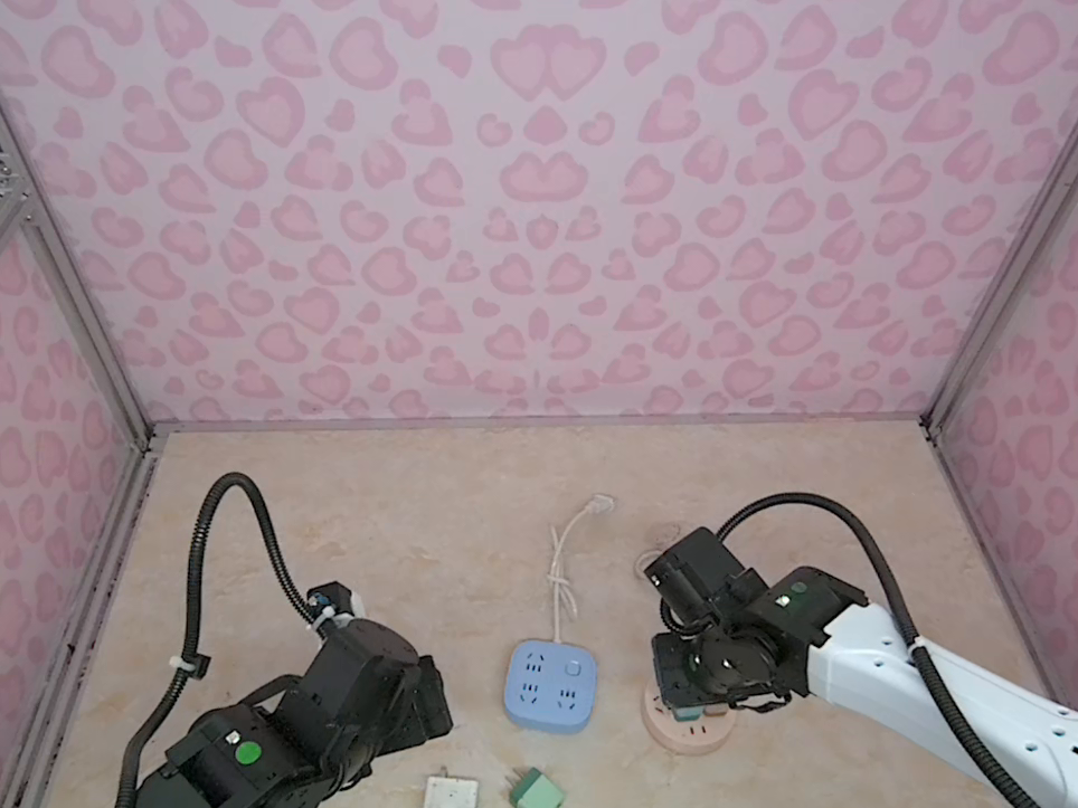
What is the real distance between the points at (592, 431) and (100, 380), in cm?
70.1
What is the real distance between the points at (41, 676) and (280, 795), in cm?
66.7
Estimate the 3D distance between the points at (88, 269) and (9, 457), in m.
0.263
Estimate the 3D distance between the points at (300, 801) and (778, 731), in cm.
59.3
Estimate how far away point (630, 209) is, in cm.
101.3
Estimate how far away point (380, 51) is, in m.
0.880
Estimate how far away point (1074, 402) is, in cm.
99.9
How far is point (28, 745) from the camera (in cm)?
97.4
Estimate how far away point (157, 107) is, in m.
0.915
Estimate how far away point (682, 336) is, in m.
1.156
